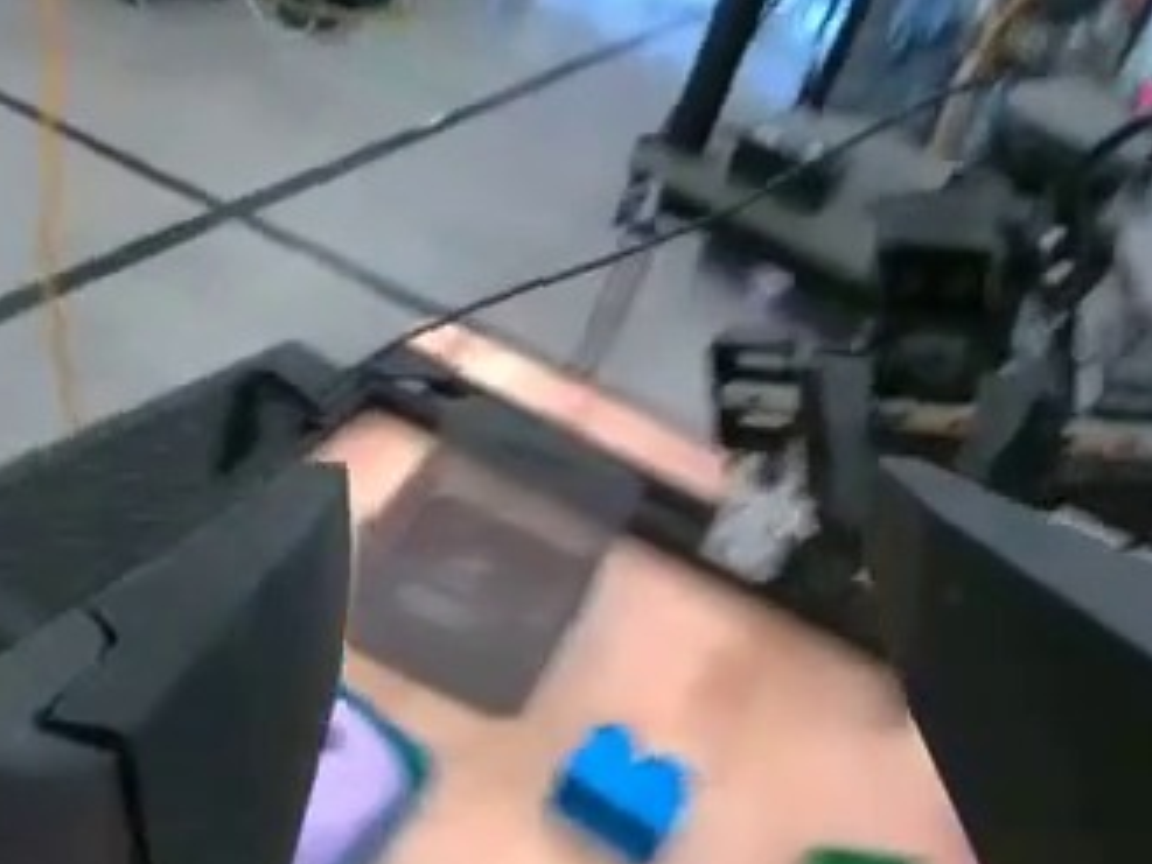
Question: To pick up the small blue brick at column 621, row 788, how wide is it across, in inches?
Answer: 2.5

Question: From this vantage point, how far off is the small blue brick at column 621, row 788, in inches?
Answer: 23.2

